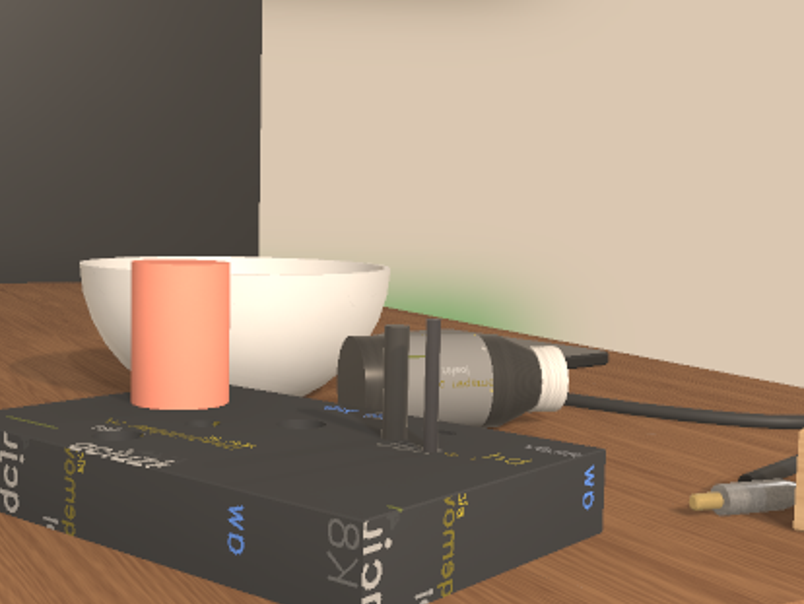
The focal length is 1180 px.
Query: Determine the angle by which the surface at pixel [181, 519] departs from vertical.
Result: 0 deg
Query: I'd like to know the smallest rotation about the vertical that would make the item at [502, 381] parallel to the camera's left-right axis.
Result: 20 deg
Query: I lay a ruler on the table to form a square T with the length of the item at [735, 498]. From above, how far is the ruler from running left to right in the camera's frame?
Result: 66 deg
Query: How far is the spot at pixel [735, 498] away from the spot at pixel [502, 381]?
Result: 14.5cm
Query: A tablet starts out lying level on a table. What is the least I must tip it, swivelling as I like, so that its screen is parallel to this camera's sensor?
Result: 85 deg
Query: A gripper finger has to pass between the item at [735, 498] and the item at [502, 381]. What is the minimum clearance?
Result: 13.3cm
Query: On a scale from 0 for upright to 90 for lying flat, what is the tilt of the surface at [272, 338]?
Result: 26 deg
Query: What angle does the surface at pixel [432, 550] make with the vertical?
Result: 0 deg
